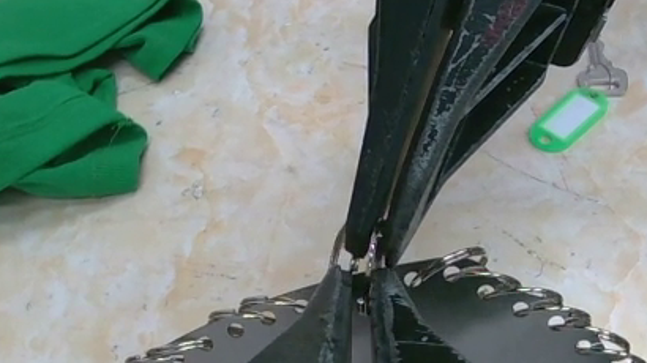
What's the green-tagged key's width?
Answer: 0.021 m
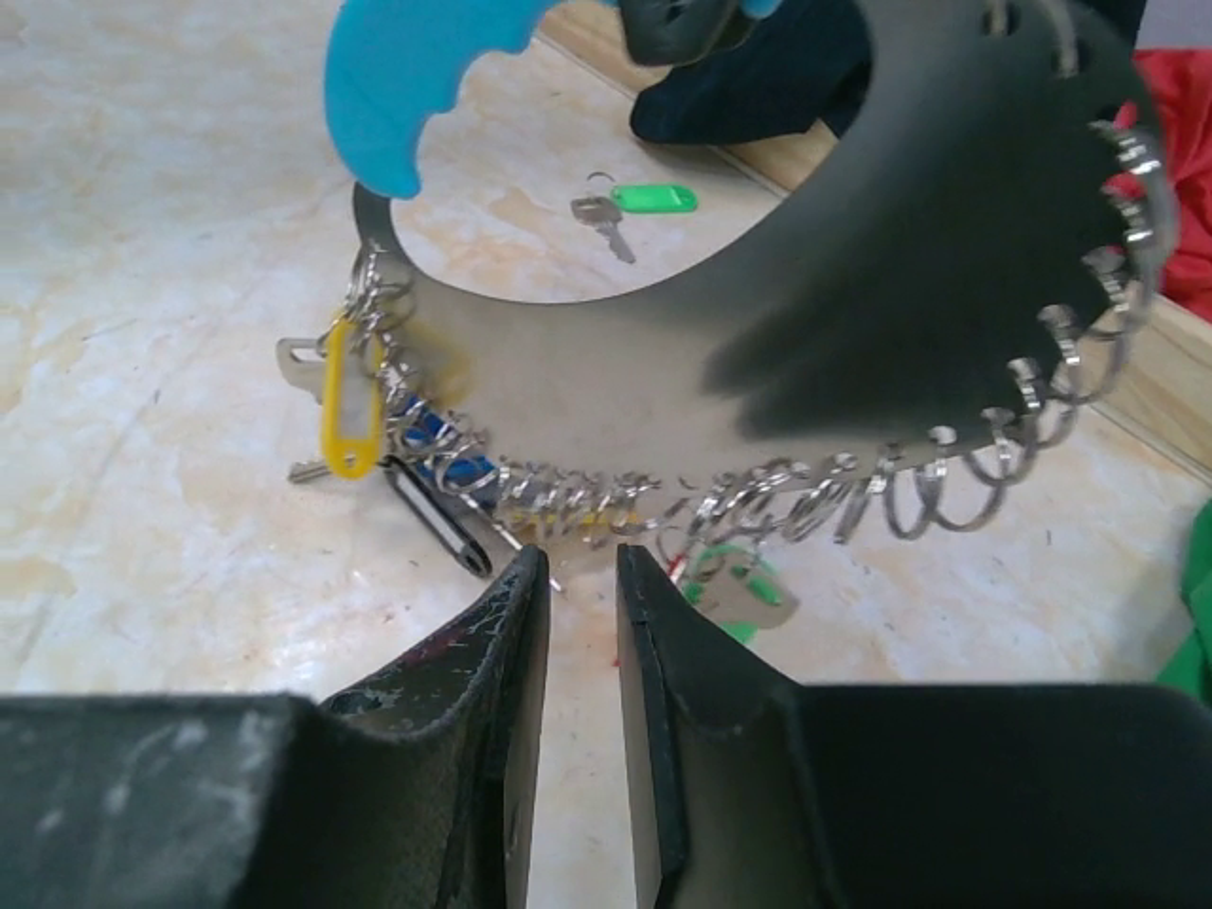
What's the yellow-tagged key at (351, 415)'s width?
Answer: 0.015 m
